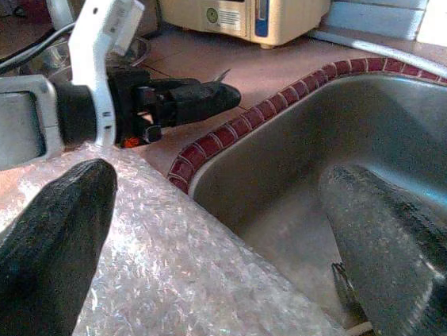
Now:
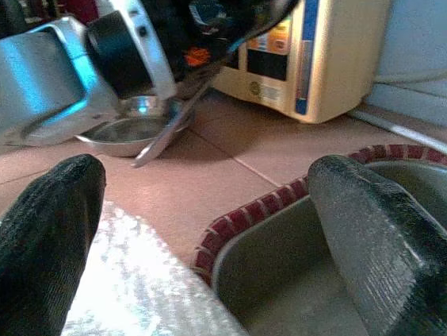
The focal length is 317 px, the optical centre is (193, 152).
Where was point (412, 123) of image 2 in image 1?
[371, 38]
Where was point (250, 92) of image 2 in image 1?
[208, 20]
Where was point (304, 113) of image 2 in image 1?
[265, 35]
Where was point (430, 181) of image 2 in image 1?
[390, 91]
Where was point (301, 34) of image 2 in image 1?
out of view
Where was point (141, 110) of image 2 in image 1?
hidden
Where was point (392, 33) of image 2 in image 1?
out of view
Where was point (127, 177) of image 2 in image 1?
hidden
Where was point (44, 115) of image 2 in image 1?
moved
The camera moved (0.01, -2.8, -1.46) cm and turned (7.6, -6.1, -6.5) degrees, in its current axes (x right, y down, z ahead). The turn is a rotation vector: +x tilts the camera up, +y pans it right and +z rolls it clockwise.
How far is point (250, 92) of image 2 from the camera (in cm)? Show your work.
In image 1: (208, 20)
Lens distortion: small
Without the rotation = (208, 20) rotated by (-7.6, 6.1, 6.5) degrees = (253, 70)
Shift in y = 70 - 92 = -22 px
Pixels from centre = 70 - 152 = -82 px
Depth = (focal length × move down - pixels from centre × move ahead) / shift = (317 × (-2.8) - (-82) × (-1.46)) / (-22) = (-887.6 - 119.72) / (-22) = -1007.32 / (-22) = 45.8 cm
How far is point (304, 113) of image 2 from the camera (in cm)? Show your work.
In image 1: (265, 35)
Lens distortion: small
Without the rotation = (265, 35) rotated by (-7.6, 6.1, 6.5) degrees = (309, 88)
Shift in y = 88 - 113 = -25 px
Pixels from centre = 88 - 152 = -64 px
Depth = (focal length × move down - pixels from centre × move ahead) / shift = (317 × (-2.8) - (-64) × (-1.46)) / (-25) = (-887.6 - 93.44) / (-25) = -981.04 / (-25) = 39.2 cm
